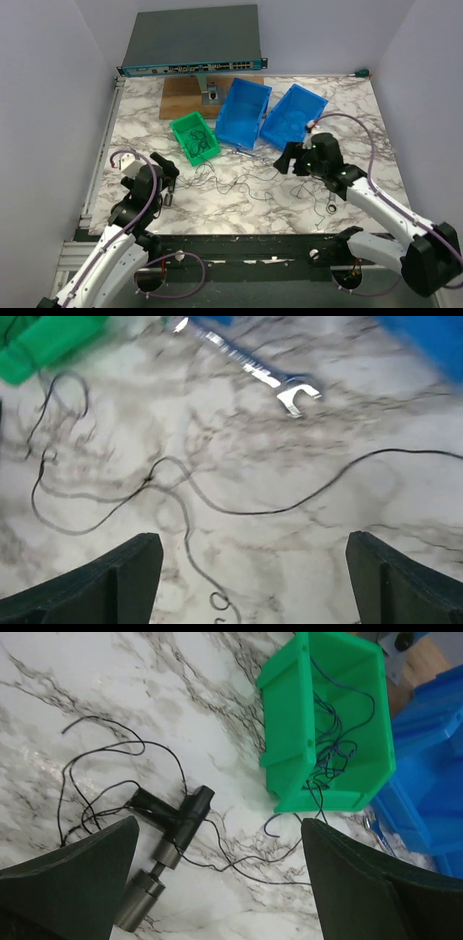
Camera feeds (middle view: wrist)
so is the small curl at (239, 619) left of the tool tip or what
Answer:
Yep.
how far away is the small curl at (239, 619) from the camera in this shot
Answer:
~0.280 m.
